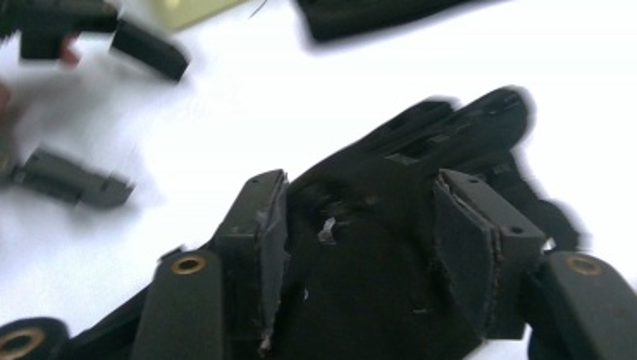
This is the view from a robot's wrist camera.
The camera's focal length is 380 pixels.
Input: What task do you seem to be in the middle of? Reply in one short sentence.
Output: I seem to be picking up or arranging a dark, soft-looking item on a white surface.
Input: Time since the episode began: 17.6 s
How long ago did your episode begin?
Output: 17.6 seconds ago
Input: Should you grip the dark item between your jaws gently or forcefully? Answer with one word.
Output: Gently
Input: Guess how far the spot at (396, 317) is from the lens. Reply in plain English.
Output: Roughly 5.1 inches from the viewpoint.
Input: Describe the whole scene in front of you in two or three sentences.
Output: My two black gripper jaws are at the bottom of the view, on either side of a dark, crumpled item lying on a white surface. At the left are parts of another black gripper-like device, with a bit of what looks like skin near it. Along the top edge are part of a yellow-green object and part of another black object.
